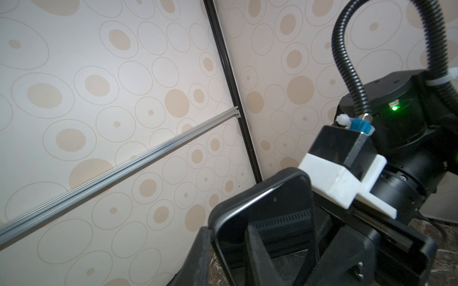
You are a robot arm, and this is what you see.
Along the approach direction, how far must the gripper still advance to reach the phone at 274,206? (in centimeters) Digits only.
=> 1.1
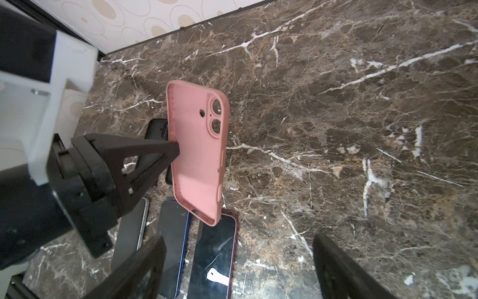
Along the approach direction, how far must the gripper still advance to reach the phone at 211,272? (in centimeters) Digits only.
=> 9.5
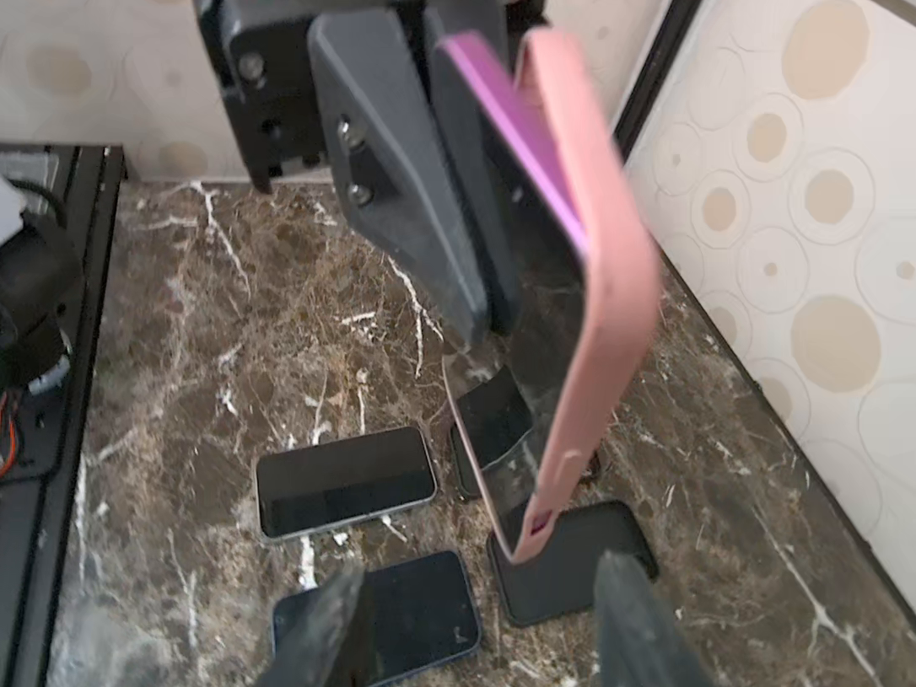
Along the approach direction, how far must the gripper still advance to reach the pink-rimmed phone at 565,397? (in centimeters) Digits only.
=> 1.3
